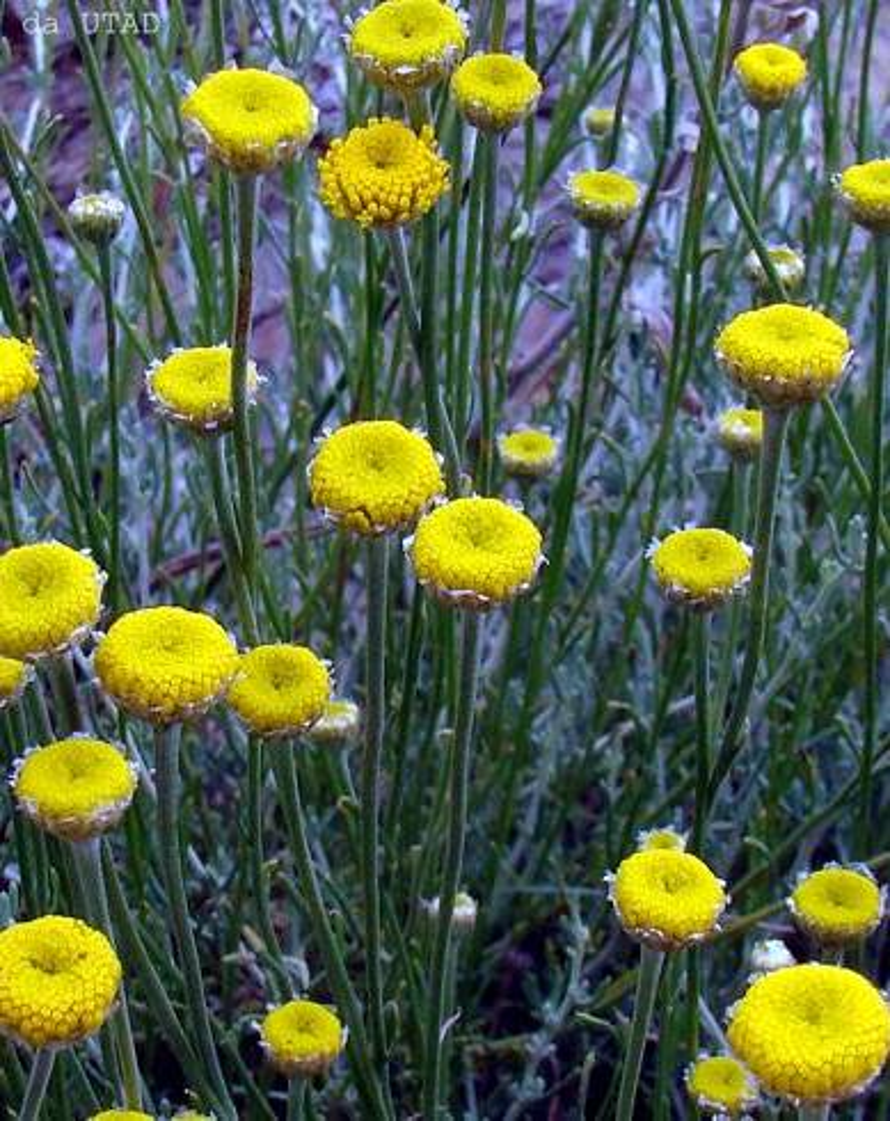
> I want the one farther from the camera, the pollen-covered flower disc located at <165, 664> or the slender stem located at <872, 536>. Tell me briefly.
The slender stem.
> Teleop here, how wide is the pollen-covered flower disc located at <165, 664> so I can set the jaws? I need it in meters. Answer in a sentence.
It measures about 0.015 m.
